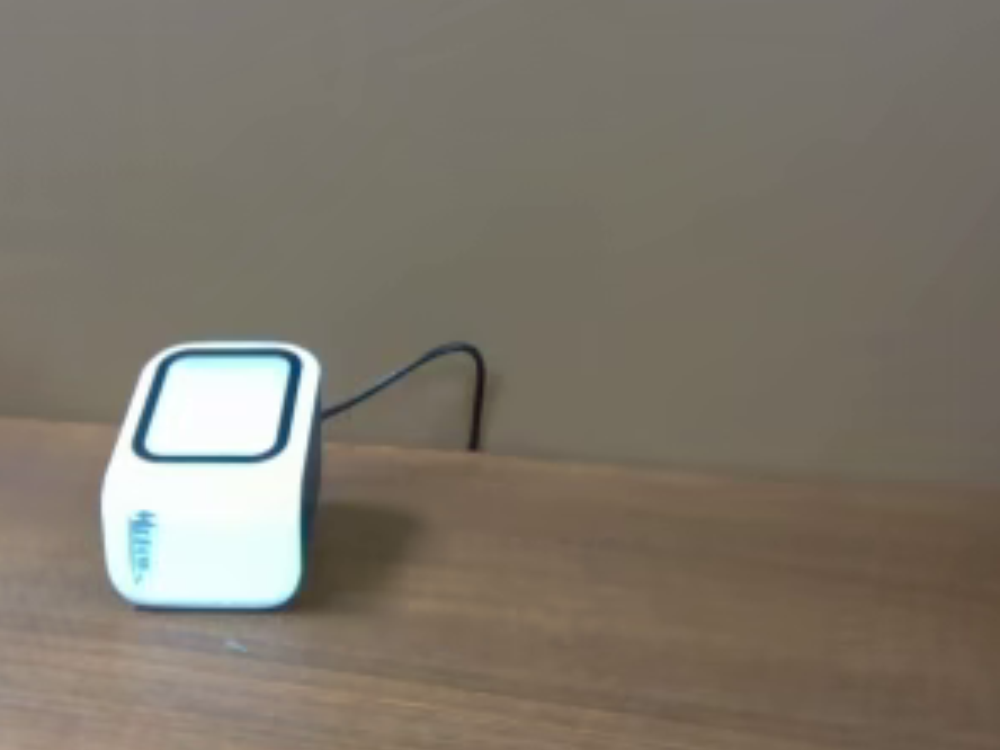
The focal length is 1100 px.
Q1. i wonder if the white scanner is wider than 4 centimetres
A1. Yes

